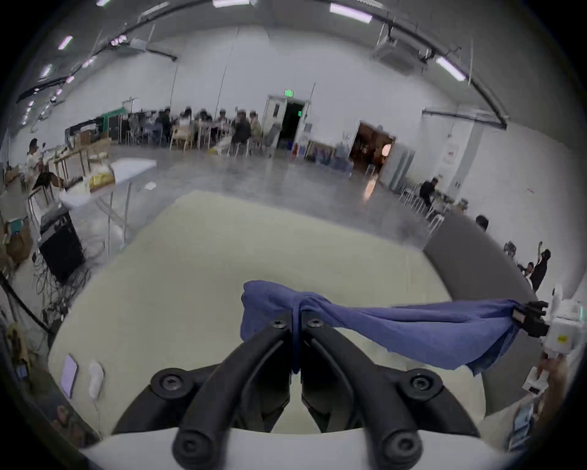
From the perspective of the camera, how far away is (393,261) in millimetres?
1040

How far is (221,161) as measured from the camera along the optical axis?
11.924 ft

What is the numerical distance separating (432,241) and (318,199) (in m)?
2.142

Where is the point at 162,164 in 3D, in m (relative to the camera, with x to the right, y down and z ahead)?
(-2.751, -1.492, 2.762)

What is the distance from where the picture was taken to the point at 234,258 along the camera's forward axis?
0.735 meters

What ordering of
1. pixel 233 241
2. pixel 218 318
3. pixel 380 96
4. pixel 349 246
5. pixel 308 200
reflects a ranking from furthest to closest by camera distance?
pixel 380 96
pixel 308 200
pixel 349 246
pixel 233 241
pixel 218 318

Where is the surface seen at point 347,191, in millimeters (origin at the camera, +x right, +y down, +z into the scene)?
(1299, -1078, 4040)

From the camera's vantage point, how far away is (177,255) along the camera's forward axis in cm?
64.4

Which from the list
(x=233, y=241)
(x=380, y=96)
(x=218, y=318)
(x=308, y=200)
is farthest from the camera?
(x=380, y=96)

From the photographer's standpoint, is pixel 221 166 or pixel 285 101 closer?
pixel 221 166

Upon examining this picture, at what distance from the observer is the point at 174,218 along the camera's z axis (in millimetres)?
834

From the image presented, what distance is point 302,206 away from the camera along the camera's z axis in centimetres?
264.3

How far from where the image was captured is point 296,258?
835 millimetres

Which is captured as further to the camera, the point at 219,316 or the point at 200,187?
the point at 200,187

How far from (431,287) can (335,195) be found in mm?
2871

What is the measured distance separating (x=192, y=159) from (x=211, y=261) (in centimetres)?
379.3

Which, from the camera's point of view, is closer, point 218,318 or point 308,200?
point 218,318

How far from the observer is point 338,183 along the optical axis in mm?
4457

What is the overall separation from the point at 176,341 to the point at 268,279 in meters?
0.421

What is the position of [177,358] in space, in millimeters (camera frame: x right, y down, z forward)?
(-333, 354, 343)

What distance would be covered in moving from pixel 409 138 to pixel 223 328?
8.307m

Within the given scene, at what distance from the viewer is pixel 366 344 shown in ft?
1.752

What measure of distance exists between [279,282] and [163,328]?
18.54 inches
